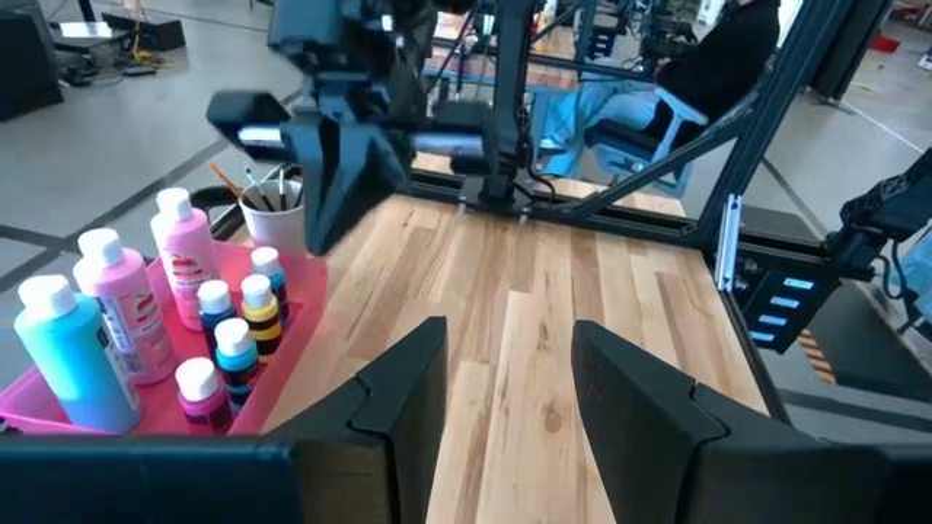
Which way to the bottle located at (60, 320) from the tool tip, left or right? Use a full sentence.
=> Measured against the claw, the bottle located at (60, 320) lies left.
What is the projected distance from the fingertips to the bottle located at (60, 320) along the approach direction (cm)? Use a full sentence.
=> Along the tool axis, the bottle located at (60, 320) sits beyond the tool tip by 21.0 centimeters.
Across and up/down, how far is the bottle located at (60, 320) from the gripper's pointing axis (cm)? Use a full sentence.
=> To line the gripper up with the bottle located at (60, 320) in its own frame, it should move 31.1 centimeters left and 10.0 centimeters down.
